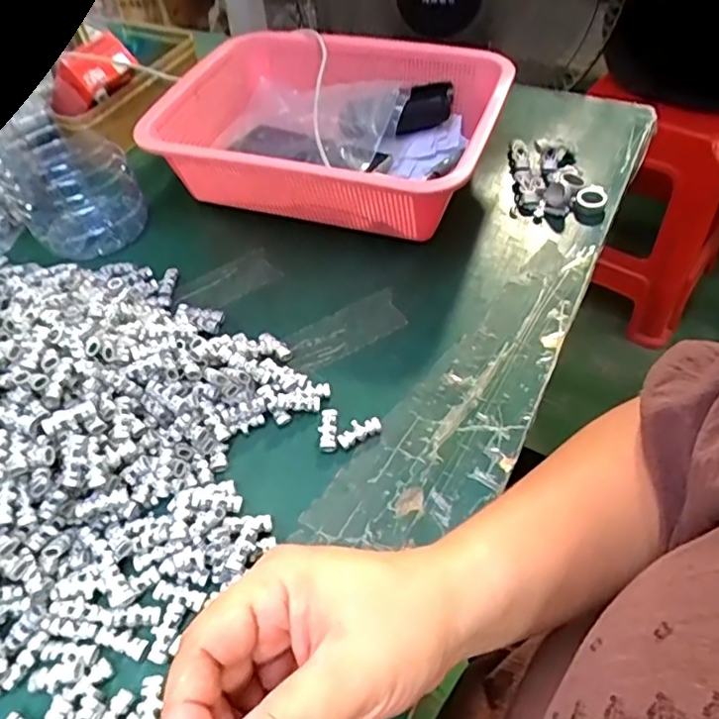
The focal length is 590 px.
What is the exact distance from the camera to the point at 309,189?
1.590ft

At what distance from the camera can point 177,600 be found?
0.332 meters

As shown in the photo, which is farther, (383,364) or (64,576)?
(383,364)

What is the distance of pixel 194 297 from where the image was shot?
49.7cm

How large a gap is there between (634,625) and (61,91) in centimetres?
64.5

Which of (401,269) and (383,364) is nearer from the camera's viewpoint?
(383,364)

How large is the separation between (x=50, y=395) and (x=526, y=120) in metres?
0.519

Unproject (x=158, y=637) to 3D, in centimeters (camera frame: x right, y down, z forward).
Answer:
(-11.0, 15.2, 32.1)

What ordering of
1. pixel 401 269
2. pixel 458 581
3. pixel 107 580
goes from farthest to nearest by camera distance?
pixel 401 269 > pixel 107 580 > pixel 458 581

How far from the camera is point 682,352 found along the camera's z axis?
326mm

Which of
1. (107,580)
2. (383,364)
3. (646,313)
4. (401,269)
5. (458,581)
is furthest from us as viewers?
(646,313)

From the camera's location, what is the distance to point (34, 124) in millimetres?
559

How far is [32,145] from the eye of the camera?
1.848 feet

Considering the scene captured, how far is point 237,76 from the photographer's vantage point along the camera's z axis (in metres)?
0.601

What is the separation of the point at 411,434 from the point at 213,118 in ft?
1.270

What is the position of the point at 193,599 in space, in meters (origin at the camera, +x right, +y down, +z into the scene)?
(-0.094, 0.136, 0.332)

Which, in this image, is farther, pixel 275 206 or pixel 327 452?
pixel 275 206

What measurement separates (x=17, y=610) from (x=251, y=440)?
163mm

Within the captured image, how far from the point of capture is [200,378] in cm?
40.2

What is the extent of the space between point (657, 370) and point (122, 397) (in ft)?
1.055

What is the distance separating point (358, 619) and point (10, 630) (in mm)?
236

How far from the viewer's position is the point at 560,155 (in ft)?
1.812

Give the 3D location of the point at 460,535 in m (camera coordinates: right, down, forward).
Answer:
(0.043, 0.076, 0.253)
